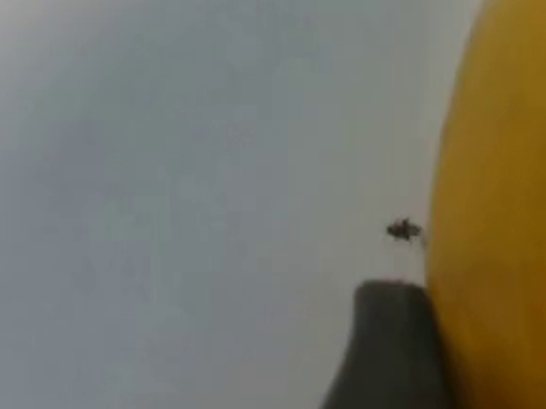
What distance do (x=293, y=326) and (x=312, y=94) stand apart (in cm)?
3.4

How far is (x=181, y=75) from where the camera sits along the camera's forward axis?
167 mm

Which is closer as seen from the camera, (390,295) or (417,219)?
(390,295)

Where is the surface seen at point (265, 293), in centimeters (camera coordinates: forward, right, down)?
(16.8, -0.1, 1.3)

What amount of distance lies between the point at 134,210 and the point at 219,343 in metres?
0.023

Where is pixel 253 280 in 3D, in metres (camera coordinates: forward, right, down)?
(0.168, -0.003, 0.011)

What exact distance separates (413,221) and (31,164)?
56 millimetres

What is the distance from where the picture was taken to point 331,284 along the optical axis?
16.8cm

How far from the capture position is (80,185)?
16.8 centimetres

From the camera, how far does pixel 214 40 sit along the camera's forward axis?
0.167 meters

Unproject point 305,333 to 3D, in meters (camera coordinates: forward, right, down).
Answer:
(0.168, 0.005, 0.019)

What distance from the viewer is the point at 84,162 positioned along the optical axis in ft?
0.551

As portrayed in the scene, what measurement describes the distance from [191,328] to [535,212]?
0.293 ft

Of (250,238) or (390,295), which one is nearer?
(390,295)

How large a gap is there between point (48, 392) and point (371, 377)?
3.39 inches

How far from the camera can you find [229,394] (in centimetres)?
16.9

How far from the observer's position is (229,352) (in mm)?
169

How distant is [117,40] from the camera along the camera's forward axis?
167mm

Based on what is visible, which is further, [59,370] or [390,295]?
[59,370]

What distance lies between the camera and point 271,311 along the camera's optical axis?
0.168 metres

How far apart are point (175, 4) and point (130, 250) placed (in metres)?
0.036
